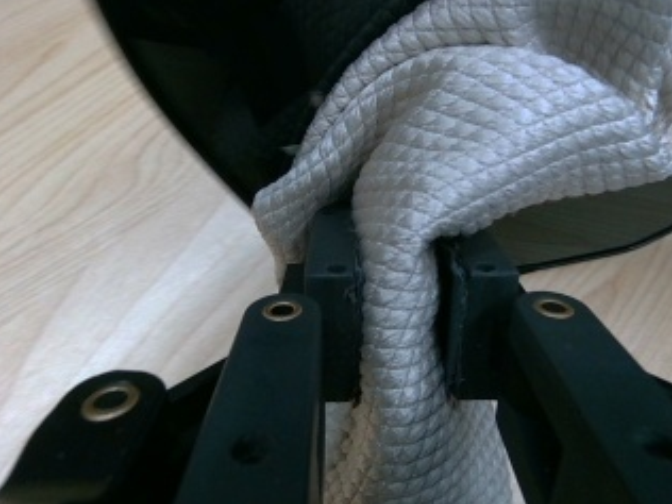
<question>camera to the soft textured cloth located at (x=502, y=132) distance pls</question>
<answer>Depth: 79 millimetres.</answer>
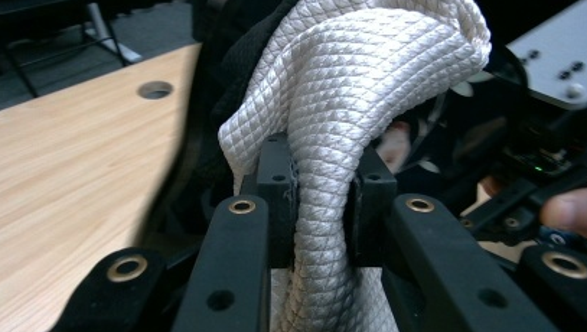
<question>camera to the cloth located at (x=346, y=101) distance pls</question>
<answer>Depth: 88 millimetres.</answer>
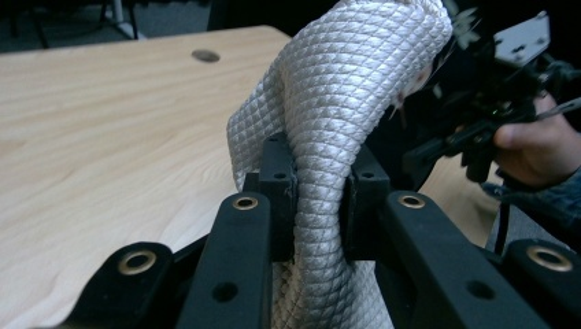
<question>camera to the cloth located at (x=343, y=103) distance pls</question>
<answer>Depth: 89 millimetres.</answer>
